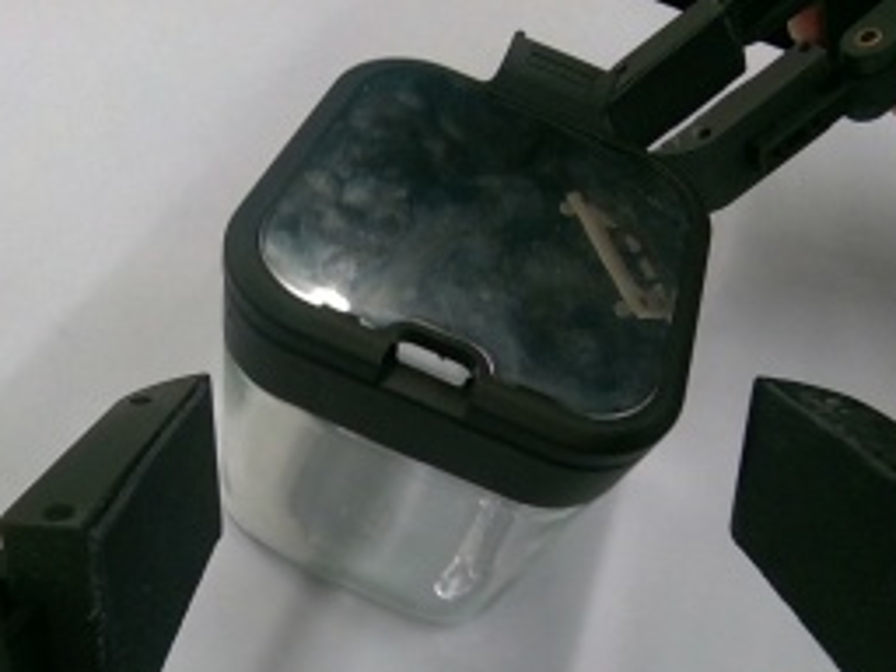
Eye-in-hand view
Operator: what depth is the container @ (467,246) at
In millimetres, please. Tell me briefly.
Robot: The container @ (467,246) is at a depth of 123 millimetres.
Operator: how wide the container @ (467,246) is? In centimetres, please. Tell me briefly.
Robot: Edge to edge, the container @ (467,246) spans 7.0 centimetres.
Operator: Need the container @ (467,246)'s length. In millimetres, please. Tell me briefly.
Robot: At its longest, the container @ (467,246) measures roughly 100 millimetres.
